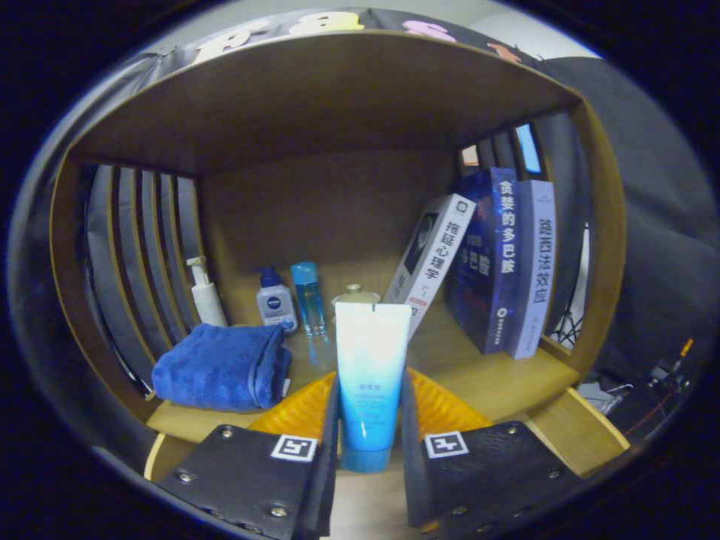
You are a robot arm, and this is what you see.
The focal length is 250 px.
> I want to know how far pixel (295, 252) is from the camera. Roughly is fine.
The camera is 45 cm from pixel (295, 252).
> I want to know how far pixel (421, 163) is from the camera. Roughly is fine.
The camera is 43 cm from pixel (421, 163).
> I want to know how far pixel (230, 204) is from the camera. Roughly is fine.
The camera is 41 cm from pixel (230, 204).
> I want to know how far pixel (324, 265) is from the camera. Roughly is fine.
The camera is 46 cm from pixel (324, 265).
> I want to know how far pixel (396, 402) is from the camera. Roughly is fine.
The camera is 11 cm from pixel (396, 402).
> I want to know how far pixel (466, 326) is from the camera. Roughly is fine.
The camera is 35 cm from pixel (466, 326).
